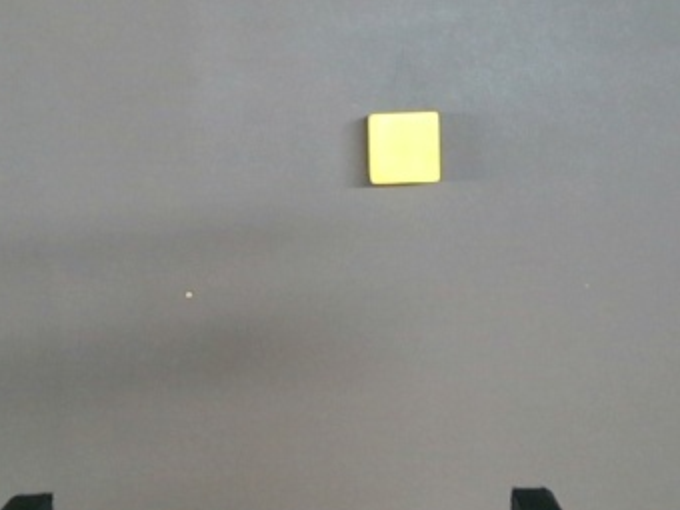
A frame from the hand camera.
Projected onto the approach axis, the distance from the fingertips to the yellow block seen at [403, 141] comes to 403 millimeters.
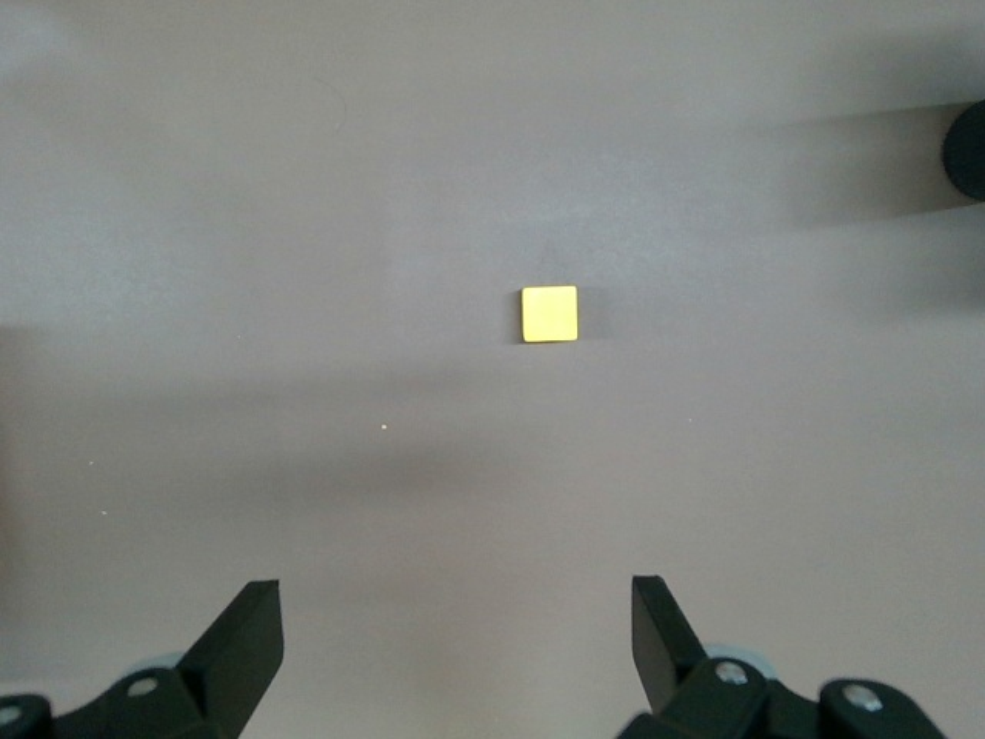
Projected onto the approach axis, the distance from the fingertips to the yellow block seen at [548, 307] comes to 403 millimeters.
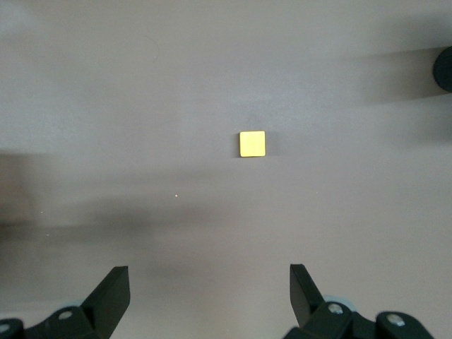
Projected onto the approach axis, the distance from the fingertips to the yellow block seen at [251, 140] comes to 402 millimeters.
